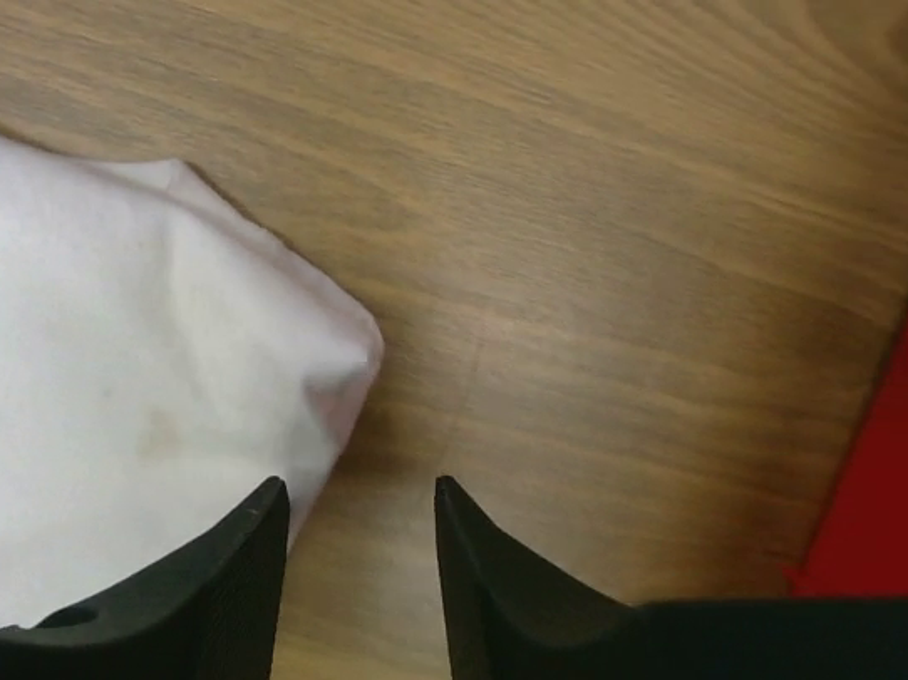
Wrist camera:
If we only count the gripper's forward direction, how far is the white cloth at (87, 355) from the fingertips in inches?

0.8 in

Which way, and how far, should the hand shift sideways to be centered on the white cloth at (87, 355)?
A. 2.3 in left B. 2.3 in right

A. 2.3 in left

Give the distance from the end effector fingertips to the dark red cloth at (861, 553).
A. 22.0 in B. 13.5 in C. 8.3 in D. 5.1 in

D. 5.1 in

